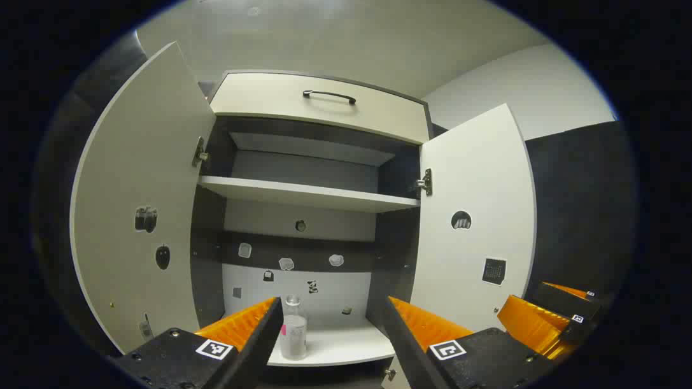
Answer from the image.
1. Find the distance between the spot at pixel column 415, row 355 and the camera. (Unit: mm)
I'd say 61 mm.
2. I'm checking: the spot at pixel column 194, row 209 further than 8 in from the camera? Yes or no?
Yes
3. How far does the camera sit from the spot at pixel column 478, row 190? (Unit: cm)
27.0 cm from the camera.
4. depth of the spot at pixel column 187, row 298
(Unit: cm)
The depth is 23.3 cm.
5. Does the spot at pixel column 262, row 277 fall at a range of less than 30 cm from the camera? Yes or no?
No
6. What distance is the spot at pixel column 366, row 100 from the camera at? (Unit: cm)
Its depth is about 43.2 cm.
